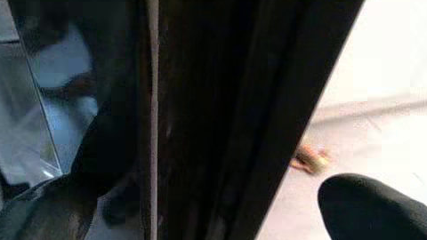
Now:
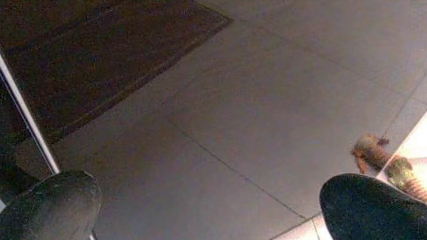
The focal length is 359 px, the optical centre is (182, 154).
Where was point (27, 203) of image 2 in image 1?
on the gripper
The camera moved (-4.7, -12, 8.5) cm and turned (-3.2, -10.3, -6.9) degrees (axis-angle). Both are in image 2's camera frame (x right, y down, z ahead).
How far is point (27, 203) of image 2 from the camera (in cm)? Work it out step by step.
Match in image 1: it moves with the camera, so can't triangulate
Depth ≈ 7.6 cm
